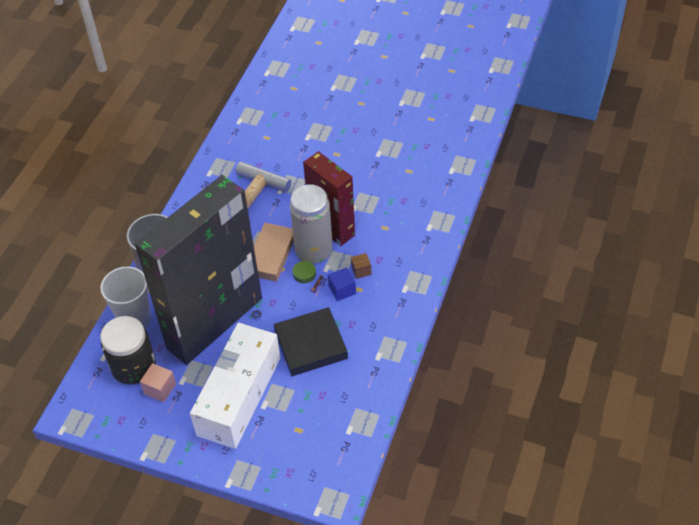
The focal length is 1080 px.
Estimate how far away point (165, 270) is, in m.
1.658
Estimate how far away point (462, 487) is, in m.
2.459
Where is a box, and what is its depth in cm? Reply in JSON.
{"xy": [310, 341], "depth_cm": 185.1}
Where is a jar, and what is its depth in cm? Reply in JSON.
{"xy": [127, 349], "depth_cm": 176.1}
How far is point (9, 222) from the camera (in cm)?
298.9
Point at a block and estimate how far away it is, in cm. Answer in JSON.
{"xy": [158, 382], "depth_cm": 179.4}
